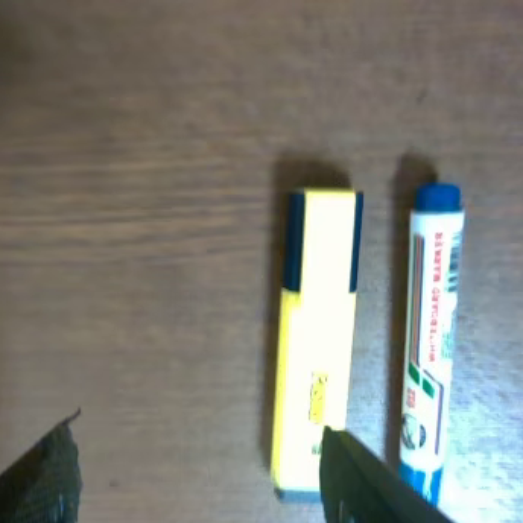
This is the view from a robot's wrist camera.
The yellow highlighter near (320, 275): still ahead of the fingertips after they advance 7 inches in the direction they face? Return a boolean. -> false
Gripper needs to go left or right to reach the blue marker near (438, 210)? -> right
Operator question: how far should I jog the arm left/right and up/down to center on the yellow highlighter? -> right by 1.5 inches, then up by 0.1 inches
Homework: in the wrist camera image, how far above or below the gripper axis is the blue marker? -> up by 0.9 inches
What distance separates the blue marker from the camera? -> 6.2 inches
